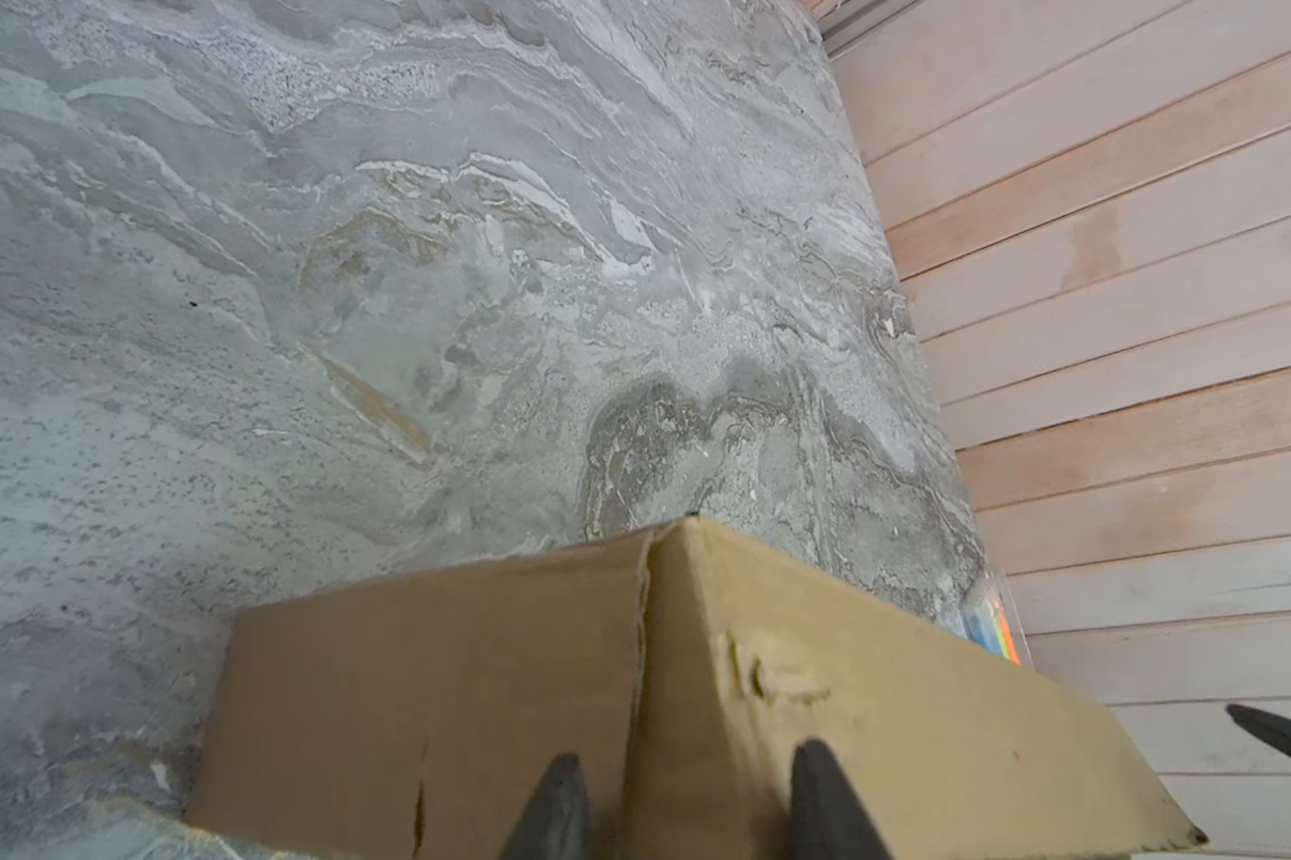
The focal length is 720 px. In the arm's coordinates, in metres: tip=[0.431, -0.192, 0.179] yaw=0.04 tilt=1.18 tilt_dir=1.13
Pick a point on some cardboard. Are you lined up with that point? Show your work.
Cardboard: at (669, 651)
Spot straight below the gripper: (680, 792)
Error right in the picture ≈ -0.005 m
Error up in the picture ≈ 0.015 m
Picture right, in the arm's axes = (cos(yaw), sin(yaw)) = (cos(0.04), sin(0.04)) = (0.999, 0.040)
Picture up, in the arm's axes = (-sin(yaw), cos(yaw)) = (-0.040, 0.999)
Move = error right × picture right + error up × picture up = -0.005 × (0.999, 0.040) + 0.015 × (-0.040, 0.999) = (-0.006, 0.015) m
Target = tip + move = (0.431, -0.192) + (-0.006, 0.015) = (0.425, -0.177) m
Distance to move = √((-0.006)² + 0.015²) = 0.016 m
Lined up (within 0.02 m)? 0.016 < 0.02, so yes
